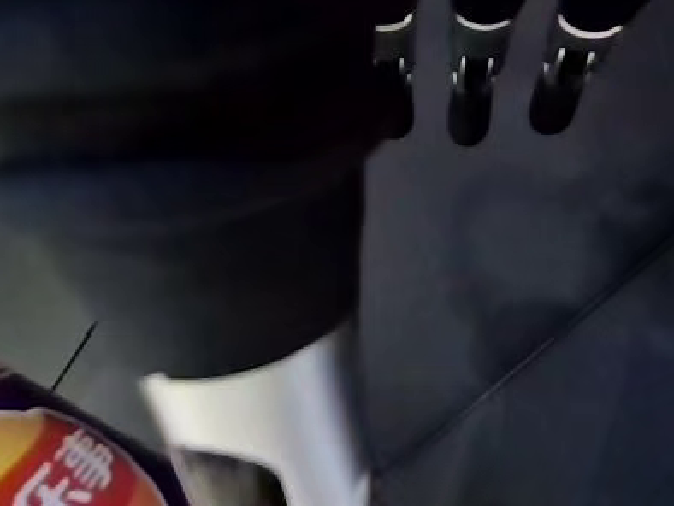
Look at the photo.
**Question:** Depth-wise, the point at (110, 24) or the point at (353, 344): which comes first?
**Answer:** The point at (110, 24)

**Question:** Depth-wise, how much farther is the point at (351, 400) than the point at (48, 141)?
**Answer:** 2.2cm

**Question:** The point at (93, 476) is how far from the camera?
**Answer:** 8.8cm

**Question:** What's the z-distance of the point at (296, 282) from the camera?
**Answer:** 6.2cm

